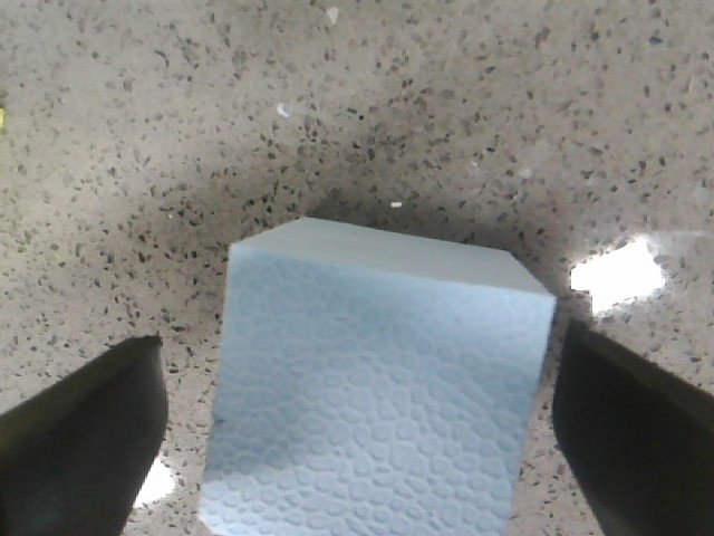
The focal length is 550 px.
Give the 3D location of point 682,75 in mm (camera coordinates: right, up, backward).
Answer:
(85, 44, -144)

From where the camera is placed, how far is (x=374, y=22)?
15.3cm

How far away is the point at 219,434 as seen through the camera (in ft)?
0.348

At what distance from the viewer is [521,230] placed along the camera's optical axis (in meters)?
0.154

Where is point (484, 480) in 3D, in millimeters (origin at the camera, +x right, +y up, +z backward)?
(23, -43, -101)

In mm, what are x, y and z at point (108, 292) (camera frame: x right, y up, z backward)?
(-78, -15, -172)

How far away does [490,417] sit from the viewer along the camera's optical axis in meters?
0.099

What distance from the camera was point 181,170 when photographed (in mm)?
165

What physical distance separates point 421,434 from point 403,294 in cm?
2.6

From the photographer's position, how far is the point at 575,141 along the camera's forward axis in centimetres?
15.0

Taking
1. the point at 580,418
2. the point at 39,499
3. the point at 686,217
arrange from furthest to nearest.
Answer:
the point at 686,217
the point at 580,418
the point at 39,499

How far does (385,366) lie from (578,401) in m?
0.033

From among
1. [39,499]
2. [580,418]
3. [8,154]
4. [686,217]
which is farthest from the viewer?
[8,154]

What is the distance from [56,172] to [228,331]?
0.336 ft

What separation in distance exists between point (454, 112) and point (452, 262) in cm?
5.3

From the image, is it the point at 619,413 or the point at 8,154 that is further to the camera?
the point at 8,154

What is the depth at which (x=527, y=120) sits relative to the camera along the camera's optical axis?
0.494 feet

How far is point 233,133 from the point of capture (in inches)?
6.36

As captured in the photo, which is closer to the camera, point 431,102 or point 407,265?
point 407,265

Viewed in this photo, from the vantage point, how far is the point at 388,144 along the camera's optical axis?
0.512 feet

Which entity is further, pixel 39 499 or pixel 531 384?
pixel 531 384

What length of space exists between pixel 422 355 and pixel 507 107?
0.082 metres

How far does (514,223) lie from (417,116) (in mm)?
41
